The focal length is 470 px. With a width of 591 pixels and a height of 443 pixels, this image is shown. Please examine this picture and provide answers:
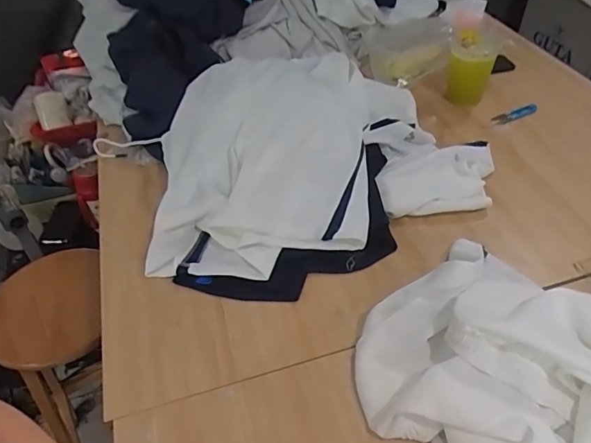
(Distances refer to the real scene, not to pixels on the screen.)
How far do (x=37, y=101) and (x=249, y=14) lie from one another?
2.310 feet

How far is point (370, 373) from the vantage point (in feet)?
2.047

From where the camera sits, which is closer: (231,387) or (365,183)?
(231,387)

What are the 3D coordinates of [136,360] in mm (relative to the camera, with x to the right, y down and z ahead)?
(-234, 204, 694)

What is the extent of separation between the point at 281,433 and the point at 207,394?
11.4 centimetres

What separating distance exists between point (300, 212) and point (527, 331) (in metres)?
0.374

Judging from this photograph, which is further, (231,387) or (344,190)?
(344,190)

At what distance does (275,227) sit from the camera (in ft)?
2.511

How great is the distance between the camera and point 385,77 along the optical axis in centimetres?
121.5

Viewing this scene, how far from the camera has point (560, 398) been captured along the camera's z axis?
558 millimetres

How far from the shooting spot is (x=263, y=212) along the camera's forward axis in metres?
0.767

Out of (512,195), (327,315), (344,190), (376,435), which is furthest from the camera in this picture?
(512,195)

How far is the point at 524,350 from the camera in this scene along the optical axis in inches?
21.95

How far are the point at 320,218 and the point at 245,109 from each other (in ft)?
0.769

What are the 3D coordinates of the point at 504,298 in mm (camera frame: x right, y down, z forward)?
(271, 100, 603)

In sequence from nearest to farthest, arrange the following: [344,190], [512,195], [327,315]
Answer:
1. [327,315]
2. [344,190]
3. [512,195]

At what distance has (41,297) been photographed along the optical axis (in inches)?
37.92

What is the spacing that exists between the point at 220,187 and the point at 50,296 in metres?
0.449

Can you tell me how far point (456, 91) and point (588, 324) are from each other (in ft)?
2.111

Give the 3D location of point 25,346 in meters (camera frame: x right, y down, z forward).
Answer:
(-0.502, 0.232, 0.883)

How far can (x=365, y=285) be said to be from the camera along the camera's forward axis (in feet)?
2.453

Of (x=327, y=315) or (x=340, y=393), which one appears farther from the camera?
(x=327, y=315)

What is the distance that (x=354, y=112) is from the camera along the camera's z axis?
2.707 feet
